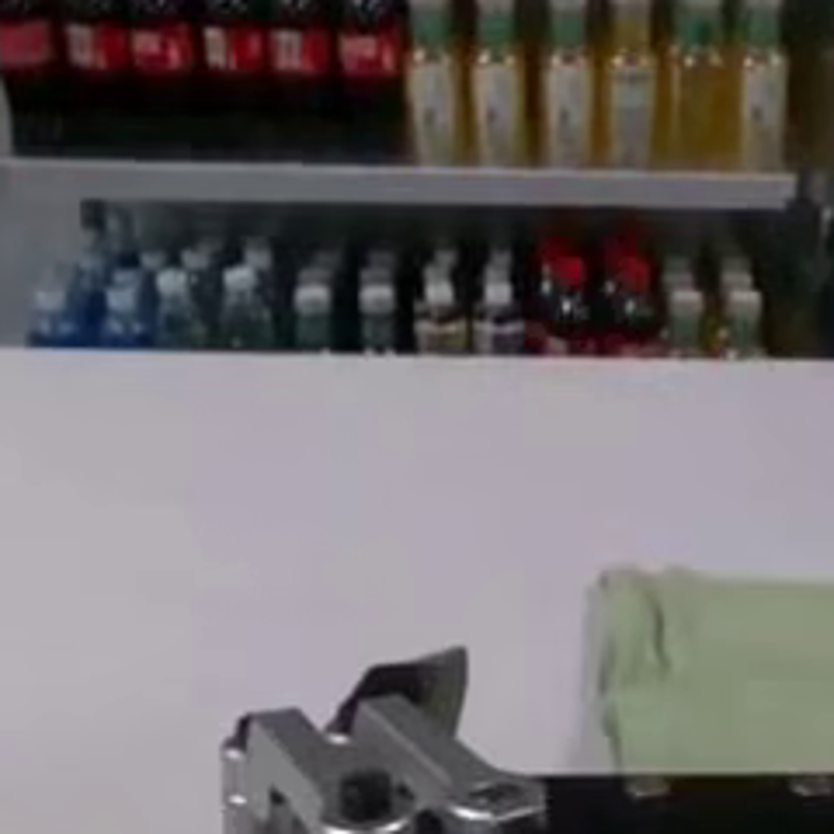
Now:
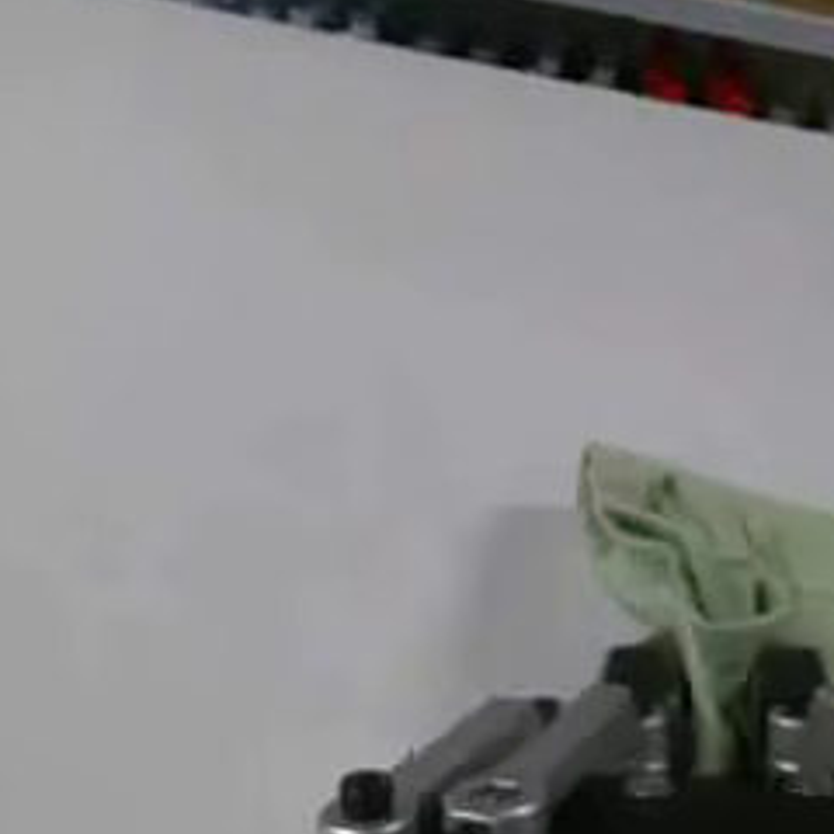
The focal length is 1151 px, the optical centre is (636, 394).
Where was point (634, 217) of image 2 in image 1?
[602, 510]
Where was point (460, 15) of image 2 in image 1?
[352, 226]
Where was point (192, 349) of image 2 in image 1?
[227, 798]
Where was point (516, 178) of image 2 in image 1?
[480, 491]
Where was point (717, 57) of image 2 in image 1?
[607, 222]
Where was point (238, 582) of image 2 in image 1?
out of view
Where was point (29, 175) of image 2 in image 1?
[14, 612]
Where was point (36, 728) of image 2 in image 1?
out of view
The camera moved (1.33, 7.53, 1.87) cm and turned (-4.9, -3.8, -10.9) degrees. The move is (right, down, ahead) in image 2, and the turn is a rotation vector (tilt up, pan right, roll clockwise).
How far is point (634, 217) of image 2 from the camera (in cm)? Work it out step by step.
Match in image 1: (602, 510)
Lens distortion: small
Without the rotation = (602, 510) rotated by (4.9, 3.8, 10.9) degrees = (666, 410)
Shift in y = 410 - 217 = 193 px
Pixels from centre = 410 - 394 = 16 px
Depth = (focal length * move down - pixels from centre * move ahead) / shift = (1151 * 7.53 - 16 * 1.87) / 193 = (8667.03 - 29.92) / 193 = 8637.11 / 193 = 44.8 cm
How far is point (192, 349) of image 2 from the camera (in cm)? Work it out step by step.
Match in image 1: (227, 798)
Lens distortion: small
Without the rotation = (227, 798) rotated by (4.9, 3.8, 10.9) degrees = (263, 610)
Shift in y = 610 - 349 = 261 px
Pixels from centre = 610 - 394 = 216 px
Depth = (focal length * move down - pixels from centre * move ahead) / shift = (1151 * 7.53 - 216 * 1.87) / 261 = (8667.03 - 403.92) / 261 = 8263.11 / 261 = 31.7 cm
